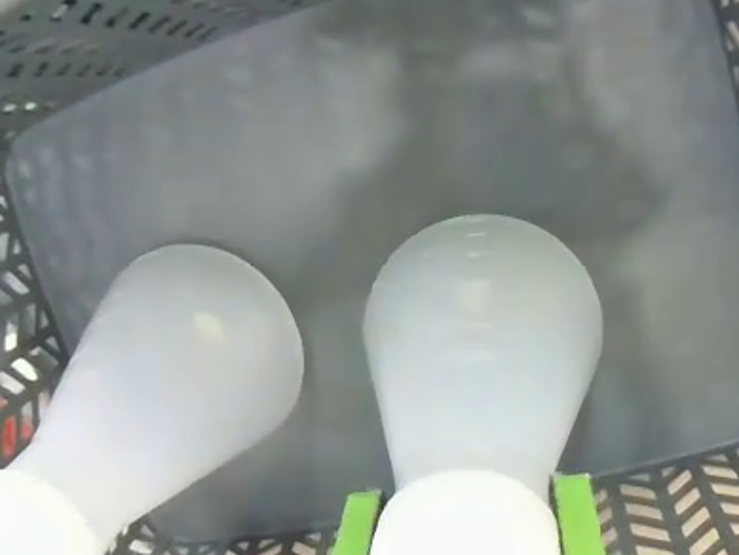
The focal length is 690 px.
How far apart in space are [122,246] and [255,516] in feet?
0.426

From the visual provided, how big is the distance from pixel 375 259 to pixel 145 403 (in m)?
0.099

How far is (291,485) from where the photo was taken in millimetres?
282

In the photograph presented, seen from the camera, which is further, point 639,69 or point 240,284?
point 240,284

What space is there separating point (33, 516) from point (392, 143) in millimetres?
162

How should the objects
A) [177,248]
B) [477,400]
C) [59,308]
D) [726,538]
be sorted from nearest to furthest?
[477,400]
[726,538]
[177,248]
[59,308]

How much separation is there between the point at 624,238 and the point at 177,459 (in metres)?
0.165

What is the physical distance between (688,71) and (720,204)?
49 mm

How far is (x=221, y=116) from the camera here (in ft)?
0.793

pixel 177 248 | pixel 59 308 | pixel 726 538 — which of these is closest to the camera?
pixel 726 538

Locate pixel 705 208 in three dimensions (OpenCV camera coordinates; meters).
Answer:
(0.118, -0.026, 0.224)

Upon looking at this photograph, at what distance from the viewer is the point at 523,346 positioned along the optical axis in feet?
0.589

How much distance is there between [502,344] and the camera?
17.8 centimetres

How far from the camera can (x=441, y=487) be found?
124mm

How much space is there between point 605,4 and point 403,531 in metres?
0.180

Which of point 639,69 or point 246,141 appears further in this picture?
point 246,141

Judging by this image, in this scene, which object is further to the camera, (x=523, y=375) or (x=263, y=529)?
(x=263, y=529)

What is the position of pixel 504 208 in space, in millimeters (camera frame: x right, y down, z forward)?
(46, -24, 236)

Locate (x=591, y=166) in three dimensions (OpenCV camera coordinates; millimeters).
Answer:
(75, -39, 226)

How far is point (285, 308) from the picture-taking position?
10.00 inches

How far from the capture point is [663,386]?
0.245 meters

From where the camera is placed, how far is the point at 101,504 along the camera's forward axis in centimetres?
15.4

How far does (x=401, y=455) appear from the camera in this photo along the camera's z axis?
0.493 ft
